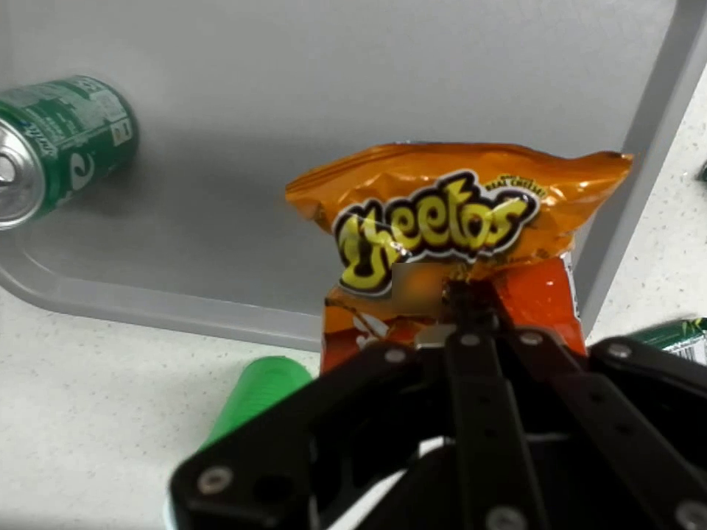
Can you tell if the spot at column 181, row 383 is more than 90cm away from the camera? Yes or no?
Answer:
no
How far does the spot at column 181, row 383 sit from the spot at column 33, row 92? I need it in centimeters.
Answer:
24cm
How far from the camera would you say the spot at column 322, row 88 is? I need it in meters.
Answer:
0.31m
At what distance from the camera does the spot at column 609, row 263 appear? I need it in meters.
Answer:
0.34m
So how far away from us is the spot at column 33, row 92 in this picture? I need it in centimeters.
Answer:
26cm
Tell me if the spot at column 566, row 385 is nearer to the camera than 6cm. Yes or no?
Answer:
no
